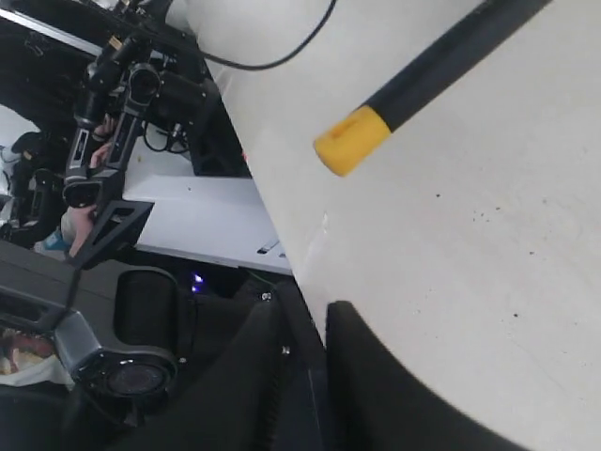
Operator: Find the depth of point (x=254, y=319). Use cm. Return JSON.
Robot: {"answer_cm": 10.5}
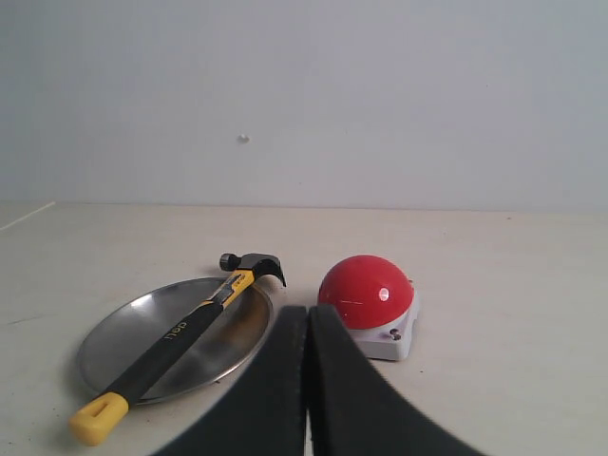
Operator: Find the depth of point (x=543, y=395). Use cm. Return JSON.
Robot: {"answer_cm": 36.8}
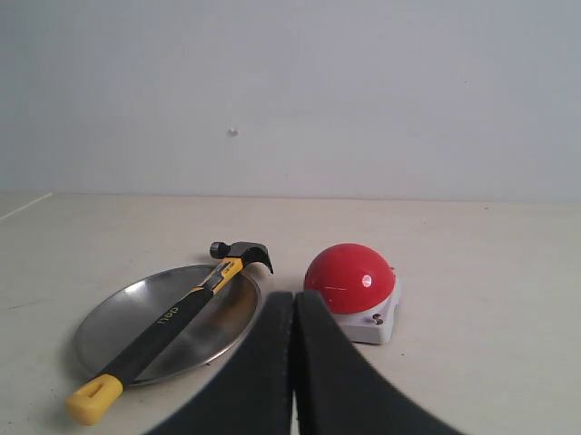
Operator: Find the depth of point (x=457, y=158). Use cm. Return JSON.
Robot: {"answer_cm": 65.5}
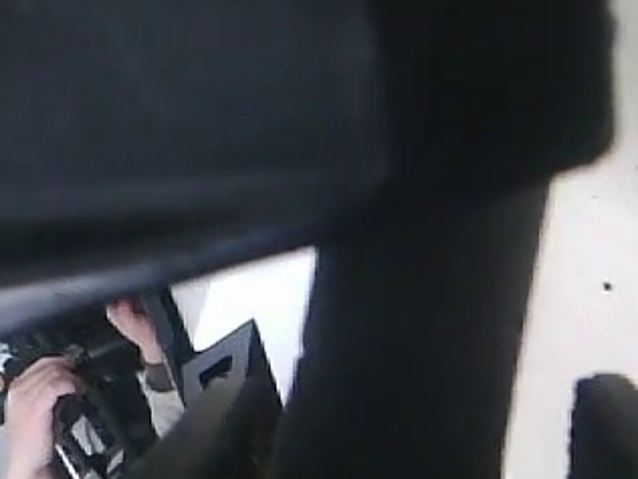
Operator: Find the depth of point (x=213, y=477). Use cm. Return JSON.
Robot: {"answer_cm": 9.4}
